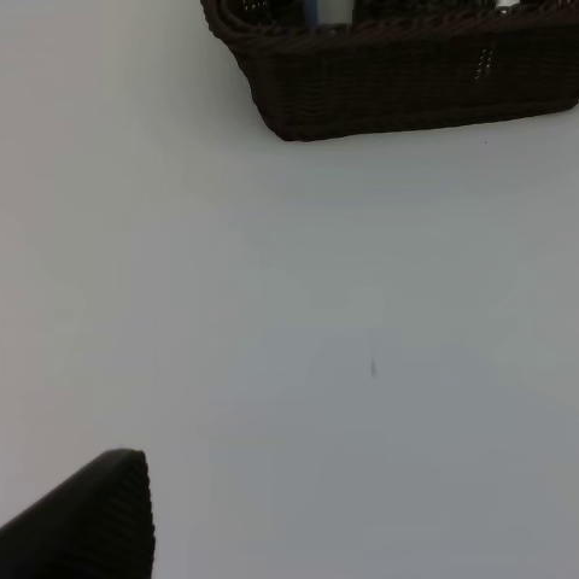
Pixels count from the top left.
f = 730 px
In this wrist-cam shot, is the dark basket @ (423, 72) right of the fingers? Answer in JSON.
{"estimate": true}

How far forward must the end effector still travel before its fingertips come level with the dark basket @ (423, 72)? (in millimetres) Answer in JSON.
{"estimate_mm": 406}

